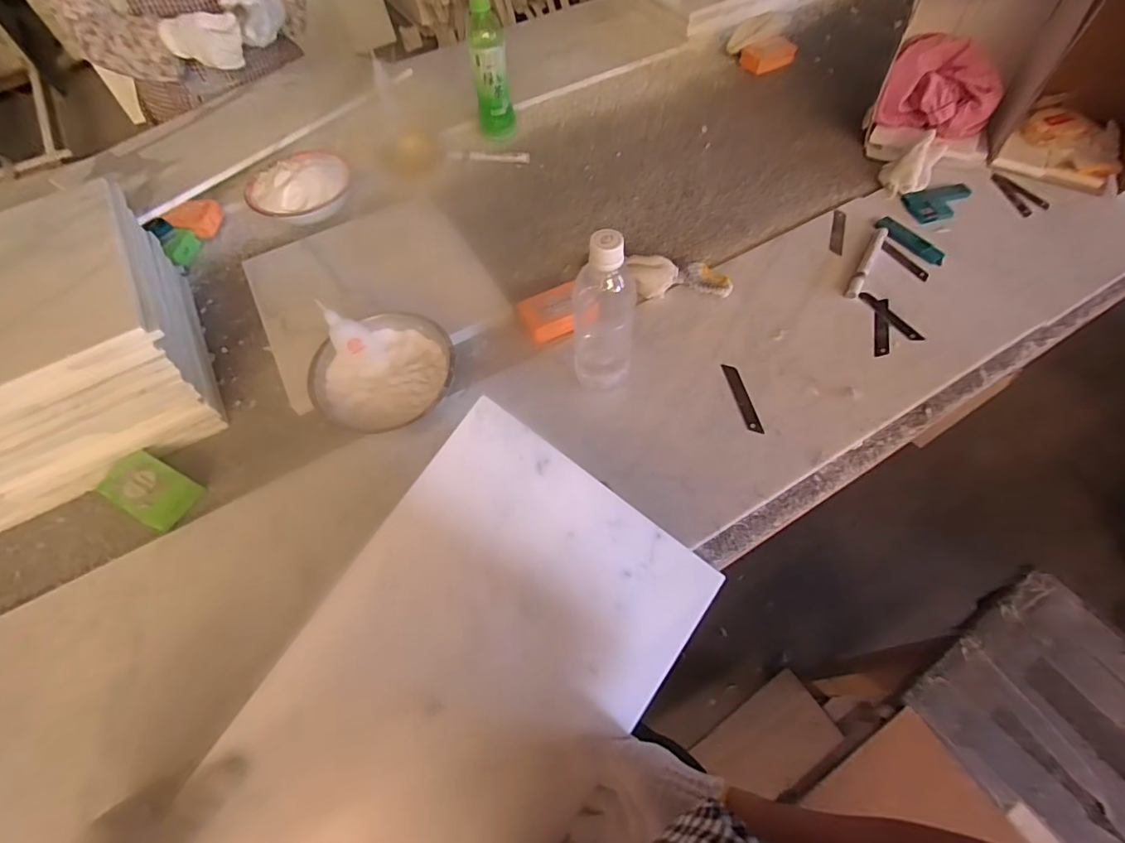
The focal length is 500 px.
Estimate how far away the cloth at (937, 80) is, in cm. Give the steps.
Edge pixels: (879, 92), (1003, 92)
Real span ≈ 19.1 cm
Span in pixels = 1003 - 879 = 124 px
Depth = focal length · real span / span in pixels = 500 · 19.1 / 124 = 77.0 cm
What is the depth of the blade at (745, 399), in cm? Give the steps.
Edge pixels: (727, 364), (757, 434)
Real span ≈ 9.1 cm
Span in pixels = √((757 - 727)² + (434 - 364)²) = 76 px
Depth = focal length · real span / span in pixels = 500 · 9.1 / 76 = 59.9 cm
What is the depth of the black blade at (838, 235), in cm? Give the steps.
Edge pixels: (840, 210), (835, 254)
Real span ≈ 6.6 cm
Span in pixels = √((840 - 835)² + (254 - 210)²) = 44 px
Depth = focal length · real span / span in pixels = 500 · 6.6 / 44 = 75.0 cm
